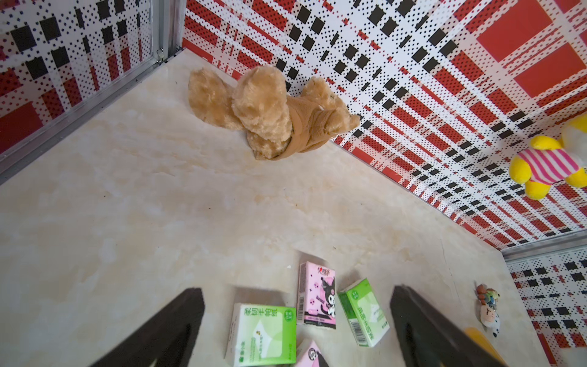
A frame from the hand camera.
Say the depth of the spot at pixel (406, 204). Use centimeters. Answer: 57 cm
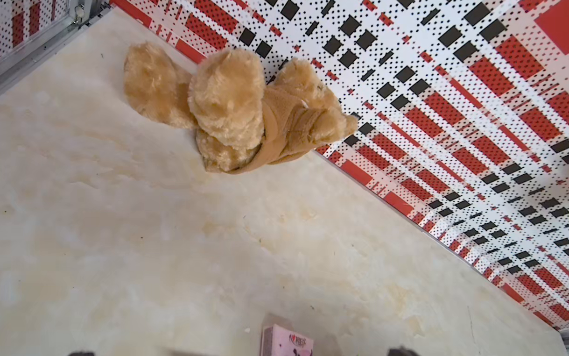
Say the depth of the spot at pixel (7, 40). Use centimeters. Answer: 34 cm
